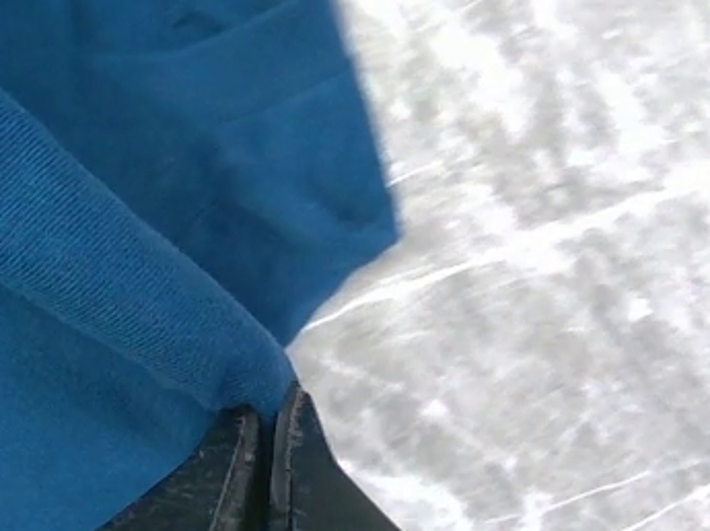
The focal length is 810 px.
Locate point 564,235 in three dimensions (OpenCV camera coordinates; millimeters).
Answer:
(67, -9, 264)

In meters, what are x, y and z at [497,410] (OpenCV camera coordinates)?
(0.046, 0.048, 0.266)

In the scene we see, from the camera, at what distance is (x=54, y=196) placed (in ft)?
0.413

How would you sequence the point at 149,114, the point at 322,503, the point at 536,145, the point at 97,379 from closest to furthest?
the point at 322,503 < the point at 97,379 < the point at 149,114 < the point at 536,145

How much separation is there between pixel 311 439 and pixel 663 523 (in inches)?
8.99

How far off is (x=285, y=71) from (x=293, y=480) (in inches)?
5.72

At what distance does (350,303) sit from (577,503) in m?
0.114

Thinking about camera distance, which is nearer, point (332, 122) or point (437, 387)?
point (332, 122)

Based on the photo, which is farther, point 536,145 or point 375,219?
point 536,145

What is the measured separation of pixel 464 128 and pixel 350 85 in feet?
0.129

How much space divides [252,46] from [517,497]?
17.0 centimetres

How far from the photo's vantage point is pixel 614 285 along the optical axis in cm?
27.4

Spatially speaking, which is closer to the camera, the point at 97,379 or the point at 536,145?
the point at 97,379

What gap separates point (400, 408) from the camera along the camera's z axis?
0.254 m

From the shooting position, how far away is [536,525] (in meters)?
0.279

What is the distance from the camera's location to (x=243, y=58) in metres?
0.215

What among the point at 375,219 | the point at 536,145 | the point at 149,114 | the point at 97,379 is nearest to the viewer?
the point at 97,379

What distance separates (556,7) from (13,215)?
0.185 metres

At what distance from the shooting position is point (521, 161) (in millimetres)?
255

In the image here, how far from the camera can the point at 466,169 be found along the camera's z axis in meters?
0.249

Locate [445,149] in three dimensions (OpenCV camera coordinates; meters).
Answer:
(0.027, -0.034, 0.246)

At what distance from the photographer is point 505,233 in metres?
0.257

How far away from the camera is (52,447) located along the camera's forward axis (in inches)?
7.24
